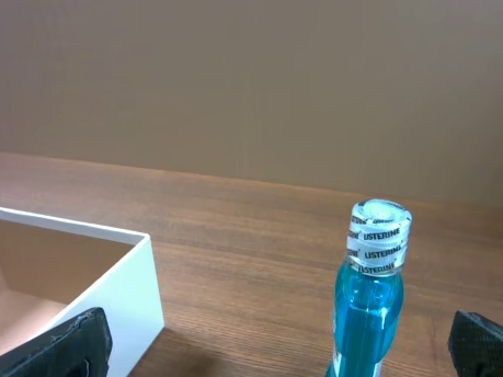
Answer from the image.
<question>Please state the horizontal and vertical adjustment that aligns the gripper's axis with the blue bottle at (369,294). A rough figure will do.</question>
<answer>Right 2 inches; down 2 inches.</answer>
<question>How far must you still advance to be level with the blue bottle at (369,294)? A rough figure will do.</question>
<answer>3 inches.</answer>
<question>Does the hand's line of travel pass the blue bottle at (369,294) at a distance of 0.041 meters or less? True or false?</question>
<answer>False.</answer>
